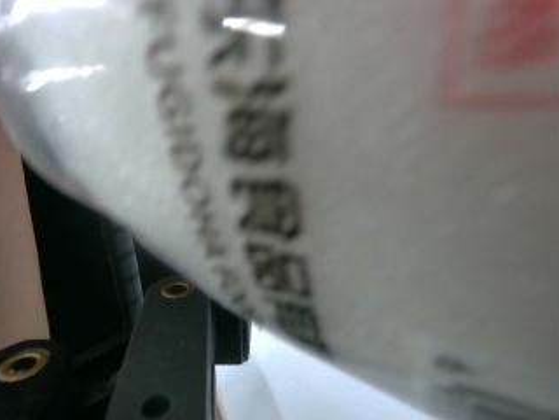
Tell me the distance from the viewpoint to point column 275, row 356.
11.8 in
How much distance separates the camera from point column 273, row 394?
10.8 in
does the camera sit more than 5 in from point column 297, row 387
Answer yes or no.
Yes
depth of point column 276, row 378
11.2 in
